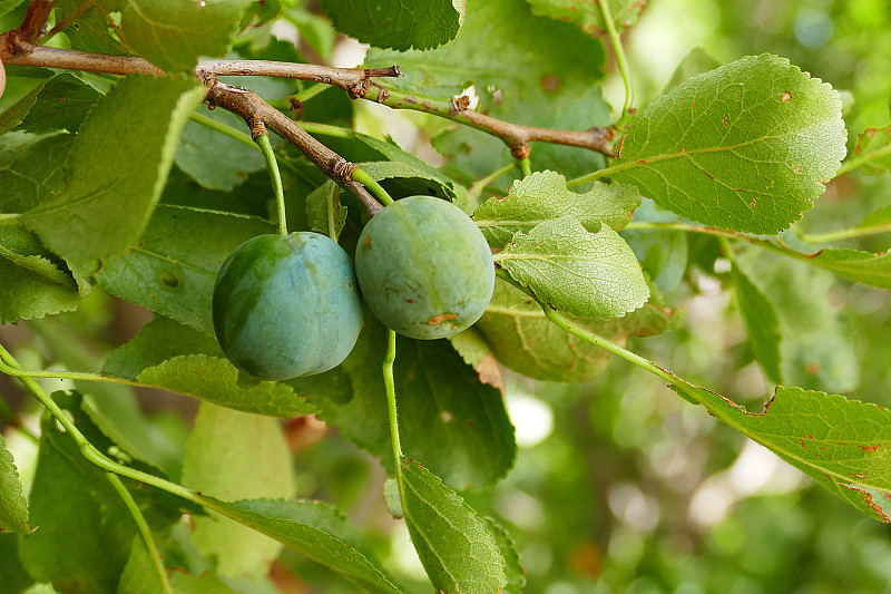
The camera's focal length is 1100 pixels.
Is the green leaf at [737, 146] bigger than the thin green stem at [274, 178], or the other way around? Answer in a sentence.
Answer: I think the green leaf.
From where this photo was taken, how far away is the unripe plum at [286, 305]? Answer in cm. Tell me briefly.
Answer: About 20.3cm from the camera.
Measured side to side, is the unripe plum at [286, 305] larger than 4cm?
Answer: No
Tell me how far it is between the unripe plum at [286, 305] and the thin green stem at [274, 178]. Answer in cm. Tell me briefly.
Answer: ~2.9cm
How wide is the thin green stem at [274, 178], for grasping purposes? Answer in cm. Tell me briefly.
Answer: Best guess: 0.2cm.
Is the breadth of the green leaf at [737, 146] smaller than 8cm?
Answer: Yes
